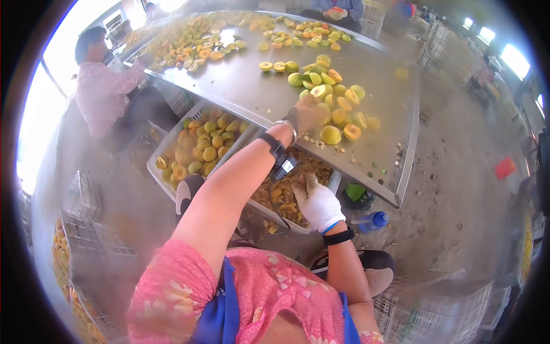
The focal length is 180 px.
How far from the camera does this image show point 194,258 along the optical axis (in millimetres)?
168

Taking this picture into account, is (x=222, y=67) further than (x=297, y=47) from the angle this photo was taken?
No

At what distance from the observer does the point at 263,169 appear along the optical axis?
1.152ft

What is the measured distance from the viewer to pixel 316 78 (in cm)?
57.6

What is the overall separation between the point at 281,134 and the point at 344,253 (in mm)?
283

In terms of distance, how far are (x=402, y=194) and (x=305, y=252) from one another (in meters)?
0.53

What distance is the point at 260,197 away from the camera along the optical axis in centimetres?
71.0

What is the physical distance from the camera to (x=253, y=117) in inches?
19.01

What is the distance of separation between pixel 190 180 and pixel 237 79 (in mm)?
455

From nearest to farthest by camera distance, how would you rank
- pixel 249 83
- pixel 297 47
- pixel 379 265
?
1. pixel 379 265
2. pixel 249 83
3. pixel 297 47

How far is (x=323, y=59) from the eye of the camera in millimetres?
655

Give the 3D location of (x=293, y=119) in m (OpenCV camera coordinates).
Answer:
(0.024, -0.122, 0.403)

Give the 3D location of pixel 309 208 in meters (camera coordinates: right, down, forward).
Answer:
(0.053, 0.078, 0.357)

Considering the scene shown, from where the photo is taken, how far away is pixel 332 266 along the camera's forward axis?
1.047ft

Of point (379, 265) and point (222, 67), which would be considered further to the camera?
point (222, 67)

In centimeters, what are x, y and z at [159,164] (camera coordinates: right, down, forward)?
(-57.4, -3.1, 66.4)

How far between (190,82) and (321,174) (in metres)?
0.74

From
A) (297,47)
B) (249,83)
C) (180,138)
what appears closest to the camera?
(249,83)

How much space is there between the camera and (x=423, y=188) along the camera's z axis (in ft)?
2.79

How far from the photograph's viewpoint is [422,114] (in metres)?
1.07

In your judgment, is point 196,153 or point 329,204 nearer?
point 329,204

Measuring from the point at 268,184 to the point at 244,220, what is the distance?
0.702ft

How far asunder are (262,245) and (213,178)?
0.56 metres
